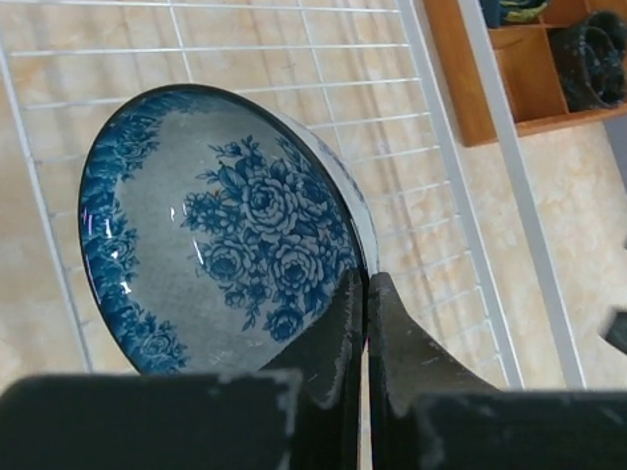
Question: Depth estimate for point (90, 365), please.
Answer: Maybe 28.5cm.

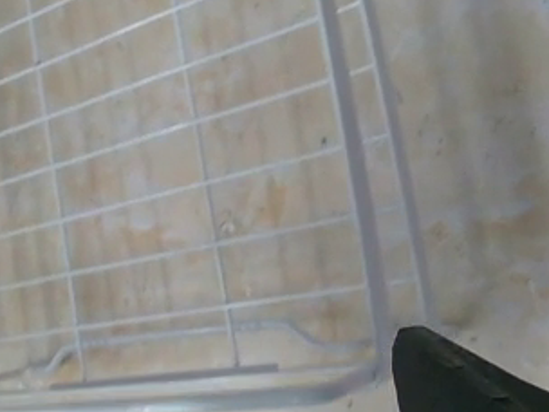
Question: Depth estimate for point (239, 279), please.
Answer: Maybe 34.4cm.

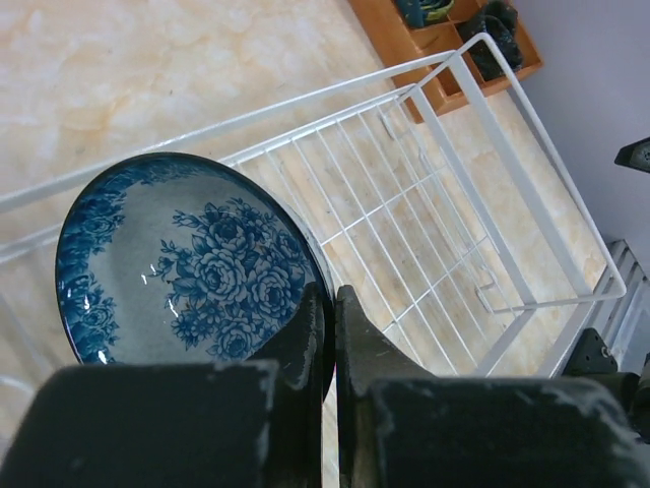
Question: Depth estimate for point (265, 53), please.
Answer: Maybe 38.2cm.

